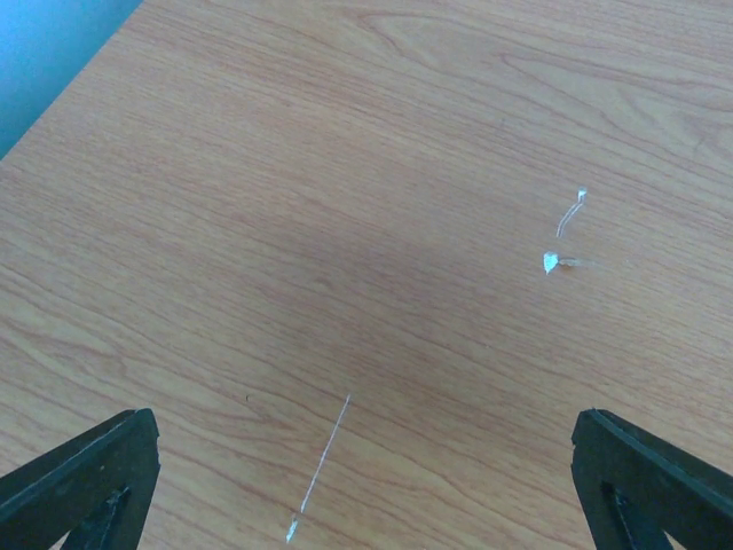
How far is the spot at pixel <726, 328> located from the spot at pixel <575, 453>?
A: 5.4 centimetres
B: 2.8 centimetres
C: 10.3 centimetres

C: 10.3 centimetres

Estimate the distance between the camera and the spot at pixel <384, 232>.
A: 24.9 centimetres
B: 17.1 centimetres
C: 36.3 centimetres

B: 17.1 centimetres

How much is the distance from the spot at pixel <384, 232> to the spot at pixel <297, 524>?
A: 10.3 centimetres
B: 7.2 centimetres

A: 10.3 centimetres

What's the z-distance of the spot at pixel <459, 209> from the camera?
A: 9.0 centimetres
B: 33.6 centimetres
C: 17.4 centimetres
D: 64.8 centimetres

C: 17.4 centimetres

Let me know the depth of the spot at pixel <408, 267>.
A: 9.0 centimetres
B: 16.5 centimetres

B: 16.5 centimetres

